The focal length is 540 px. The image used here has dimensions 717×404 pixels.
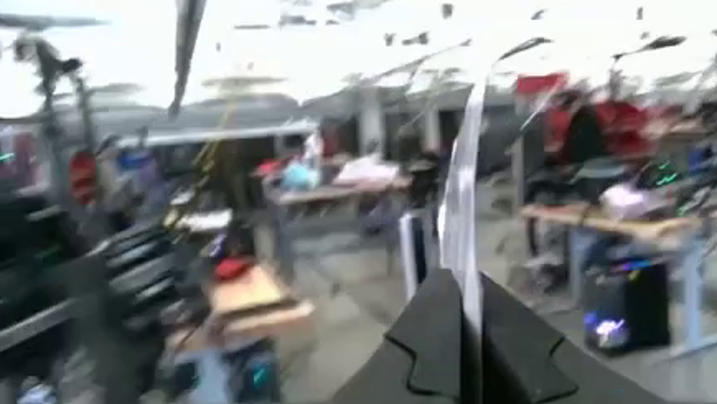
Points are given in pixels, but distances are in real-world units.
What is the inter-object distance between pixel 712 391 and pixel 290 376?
2.30m

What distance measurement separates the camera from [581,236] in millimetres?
3259

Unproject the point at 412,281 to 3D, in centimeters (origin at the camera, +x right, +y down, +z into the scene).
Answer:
(35.1, 50.1, 334.5)

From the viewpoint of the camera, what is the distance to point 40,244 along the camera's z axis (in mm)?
339

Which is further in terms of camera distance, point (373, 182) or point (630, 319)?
point (373, 182)

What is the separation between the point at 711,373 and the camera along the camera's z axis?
2565 millimetres

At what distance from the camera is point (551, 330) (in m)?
0.07

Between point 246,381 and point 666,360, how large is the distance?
2.23 m

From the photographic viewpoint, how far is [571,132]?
146.47 inches

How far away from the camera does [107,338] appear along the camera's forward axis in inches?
13.27

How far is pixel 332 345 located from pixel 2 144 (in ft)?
11.28

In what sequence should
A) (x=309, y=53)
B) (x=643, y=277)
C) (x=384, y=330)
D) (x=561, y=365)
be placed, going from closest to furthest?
1. (x=561, y=365)
2. (x=643, y=277)
3. (x=384, y=330)
4. (x=309, y=53)

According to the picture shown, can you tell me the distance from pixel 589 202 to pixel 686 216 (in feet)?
1.95

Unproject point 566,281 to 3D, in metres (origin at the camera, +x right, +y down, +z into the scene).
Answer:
(1.532, 0.583, 3.773)

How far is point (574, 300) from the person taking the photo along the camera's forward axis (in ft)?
11.50

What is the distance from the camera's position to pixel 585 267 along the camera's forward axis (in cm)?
309.4

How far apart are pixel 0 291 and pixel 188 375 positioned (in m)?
1.89

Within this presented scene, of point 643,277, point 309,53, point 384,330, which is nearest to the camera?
point 643,277

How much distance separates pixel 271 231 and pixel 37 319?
4.33 m

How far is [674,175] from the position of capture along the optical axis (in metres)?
3.09

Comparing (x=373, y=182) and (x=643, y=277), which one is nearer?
(x=643, y=277)

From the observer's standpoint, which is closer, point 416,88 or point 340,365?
point 340,365

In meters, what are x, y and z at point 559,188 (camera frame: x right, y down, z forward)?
(1.322, -0.087, 3.375)
